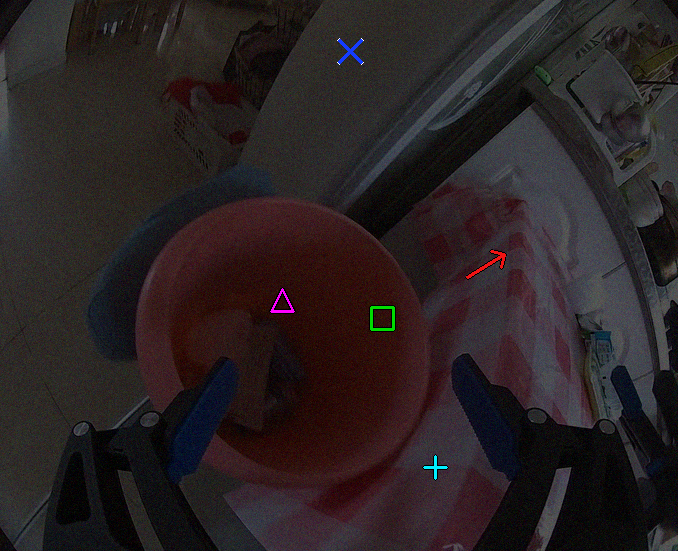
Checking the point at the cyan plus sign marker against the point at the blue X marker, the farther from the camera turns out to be the point at the blue X marker.
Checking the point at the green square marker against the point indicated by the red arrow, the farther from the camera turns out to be the point indicated by the red arrow.
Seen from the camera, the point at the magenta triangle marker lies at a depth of 34 centimetres.
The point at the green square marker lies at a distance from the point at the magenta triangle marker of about 13 centimetres.
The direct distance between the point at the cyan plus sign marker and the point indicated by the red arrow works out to 28 centimetres.
